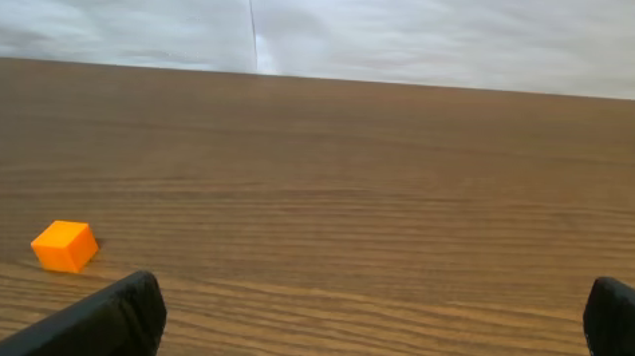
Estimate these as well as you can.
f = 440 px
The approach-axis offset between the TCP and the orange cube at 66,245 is 168 millimeters.
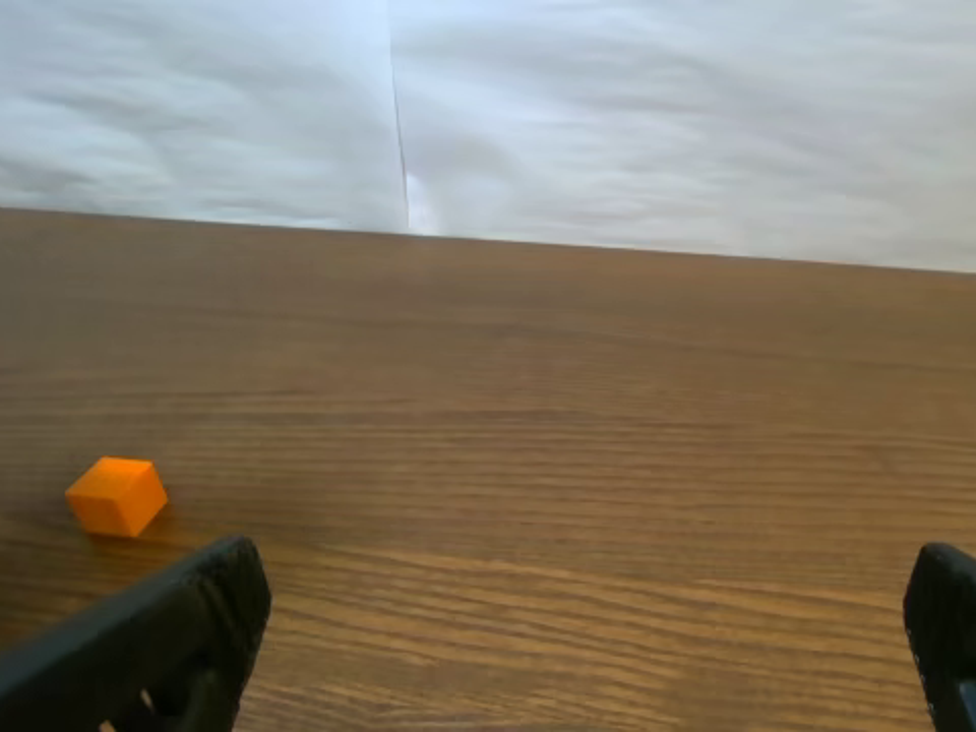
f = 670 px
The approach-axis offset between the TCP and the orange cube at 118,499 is 167 millimeters.
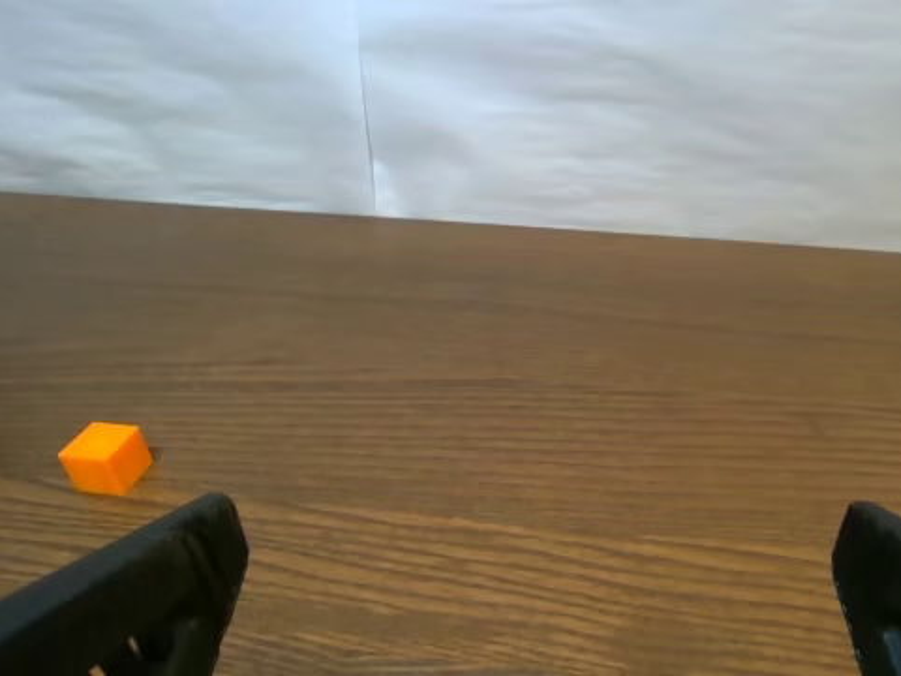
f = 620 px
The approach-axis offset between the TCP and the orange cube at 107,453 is 170 millimeters.
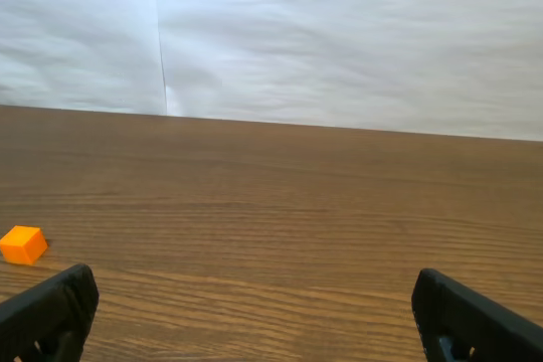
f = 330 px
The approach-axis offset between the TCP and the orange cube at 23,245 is 167 millimeters.
